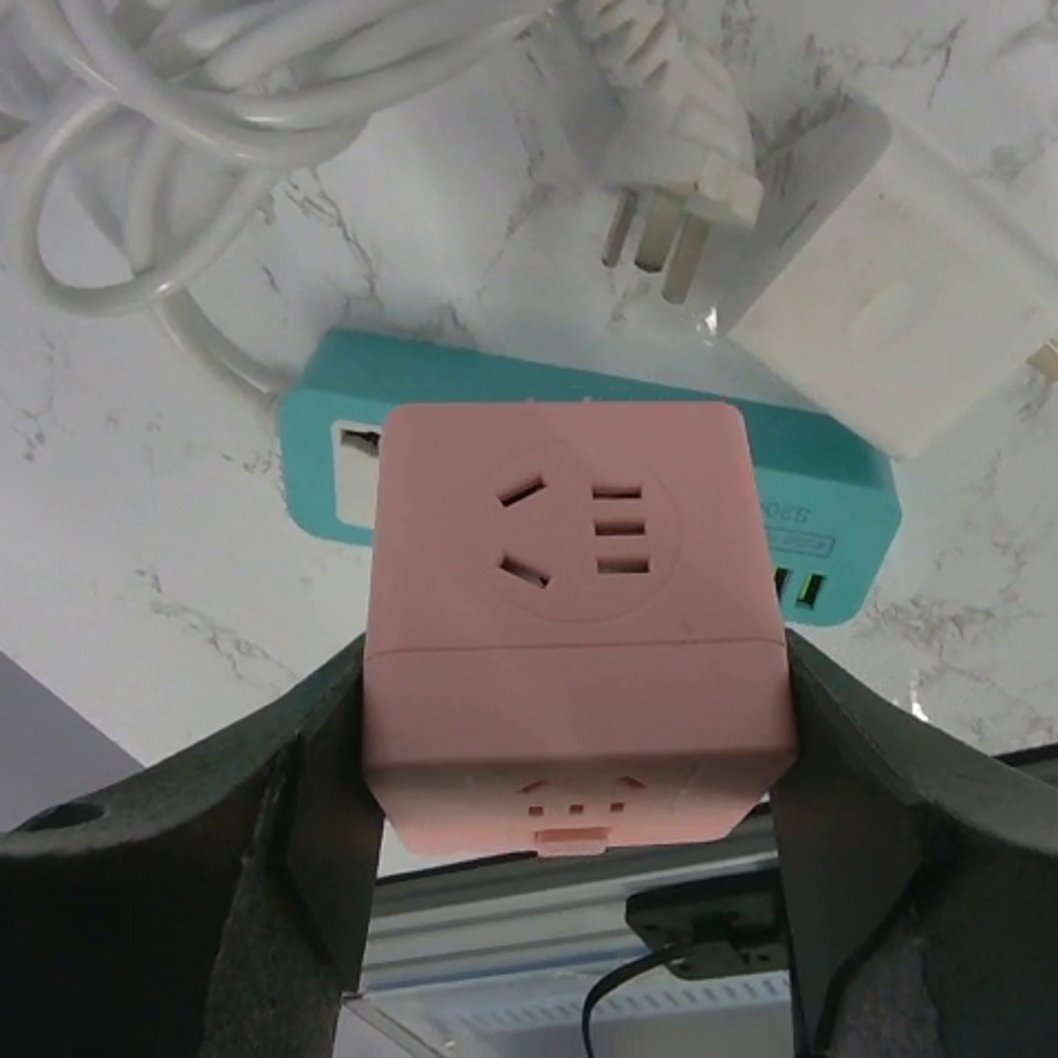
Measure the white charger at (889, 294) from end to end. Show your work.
Physical size ≈ 6.7 cm
Edge pixels: (770, 188), (994, 387)
Apparent size = √((994 − 770)² + (387 − 188)²) = 300 px
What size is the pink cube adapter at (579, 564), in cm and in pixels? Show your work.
Physical size ≈ 7.3 cm
Edge pixels: (579, 404), (579, 851)
Apparent size = 851 − 404 = 447 px
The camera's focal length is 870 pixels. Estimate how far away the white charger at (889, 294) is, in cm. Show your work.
Depth = focal length × physical size / apparent size = 870 × 6.7 / 300 = 19.4 cm
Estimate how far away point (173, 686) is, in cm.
33.8
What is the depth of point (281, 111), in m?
0.168
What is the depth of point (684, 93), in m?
0.167
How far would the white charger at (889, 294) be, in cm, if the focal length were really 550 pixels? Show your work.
Depth = focal length × physical size / apparent size = 550 × 6.7 / 300 = 12.3 cm
